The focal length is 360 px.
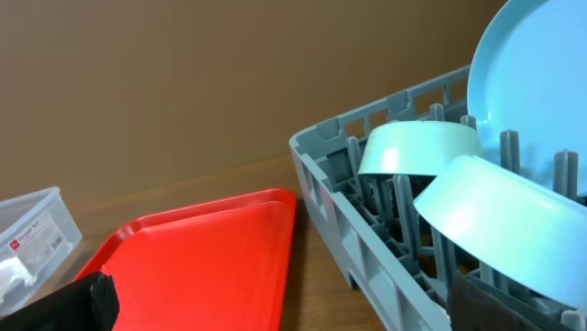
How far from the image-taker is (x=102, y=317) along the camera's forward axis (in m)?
0.09

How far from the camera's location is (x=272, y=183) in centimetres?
56.2

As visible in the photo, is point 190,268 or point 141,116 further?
point 141,116

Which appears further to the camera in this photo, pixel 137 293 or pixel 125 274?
pixel 125 274

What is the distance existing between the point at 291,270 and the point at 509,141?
240mm

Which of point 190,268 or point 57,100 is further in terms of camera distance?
point 57,100

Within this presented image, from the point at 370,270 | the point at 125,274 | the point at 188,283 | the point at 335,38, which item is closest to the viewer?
the point at 370,270

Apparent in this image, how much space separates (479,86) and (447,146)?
5.09 inches

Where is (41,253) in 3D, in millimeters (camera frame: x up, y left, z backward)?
(-126, 359, -501)

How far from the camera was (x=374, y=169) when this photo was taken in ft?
1.06

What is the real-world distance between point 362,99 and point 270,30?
18.4 cm

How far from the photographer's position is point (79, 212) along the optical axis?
70.0 cm

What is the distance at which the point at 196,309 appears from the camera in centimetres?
37.0

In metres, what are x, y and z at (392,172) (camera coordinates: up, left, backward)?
(-0.006, -0.083, -0.307)

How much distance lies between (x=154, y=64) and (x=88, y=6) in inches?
5.18

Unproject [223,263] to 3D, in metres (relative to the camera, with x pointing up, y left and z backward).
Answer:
(-0.115, 0.082, -0.423)

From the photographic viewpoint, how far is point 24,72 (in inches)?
23.83

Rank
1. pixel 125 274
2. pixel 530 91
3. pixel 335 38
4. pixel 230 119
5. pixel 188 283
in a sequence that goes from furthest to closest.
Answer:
pixel 230 119 > pixel 335 38 > pixel 125 274 > pixel 188 283 > pixel 530 91

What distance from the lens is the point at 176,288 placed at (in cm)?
40.9

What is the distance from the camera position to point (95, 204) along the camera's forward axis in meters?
0.71

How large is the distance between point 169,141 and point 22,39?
0.29m

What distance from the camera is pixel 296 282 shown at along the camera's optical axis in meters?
0.36

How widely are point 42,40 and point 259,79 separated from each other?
368 millimetres
